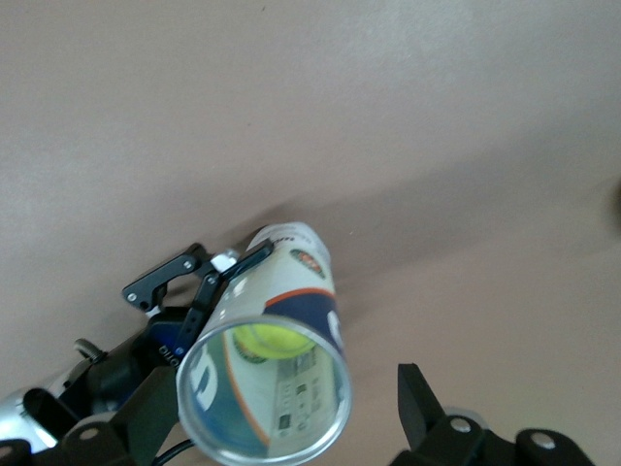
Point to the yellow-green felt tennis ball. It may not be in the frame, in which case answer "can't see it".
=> (x=262, y=340)
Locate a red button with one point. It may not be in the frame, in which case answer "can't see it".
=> can't see it
